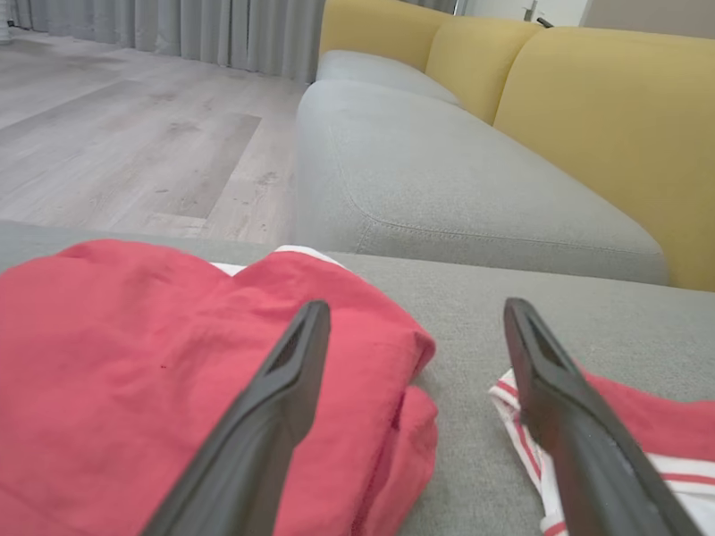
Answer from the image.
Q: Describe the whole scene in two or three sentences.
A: A dark two-fingered gripper reaches over a grey surface where a red cloth lies on the left and a red and white cloth lies on the right. Behind them is a sofa with grey seats and yellow backrests. Light wood-look flooring and grey curtains are visible in the background.
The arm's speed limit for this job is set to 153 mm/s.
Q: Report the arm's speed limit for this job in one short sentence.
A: The arm's speed limit is 153 mm/s.
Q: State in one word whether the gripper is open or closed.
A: Open
Q: How much farther from the viewer is the spot at pixel (13, 93) than the spot at pixel (17, 373) (centimeters)?
A: Estimated 166.9 cm.
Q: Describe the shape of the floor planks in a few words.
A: Long, flat rectangles
